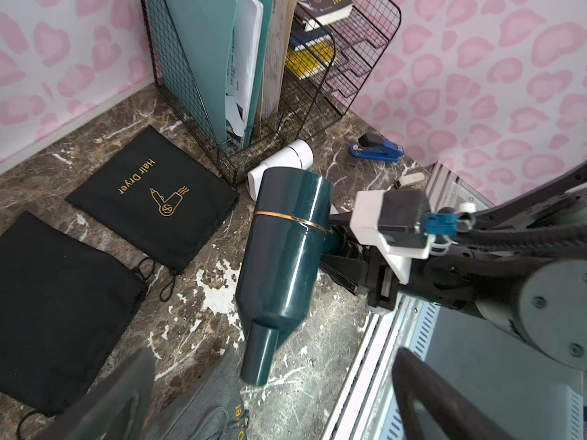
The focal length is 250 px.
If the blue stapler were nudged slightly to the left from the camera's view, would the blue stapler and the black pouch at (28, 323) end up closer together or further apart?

closer together

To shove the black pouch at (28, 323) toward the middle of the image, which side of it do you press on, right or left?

left

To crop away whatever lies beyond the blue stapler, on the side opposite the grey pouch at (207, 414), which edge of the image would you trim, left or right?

right

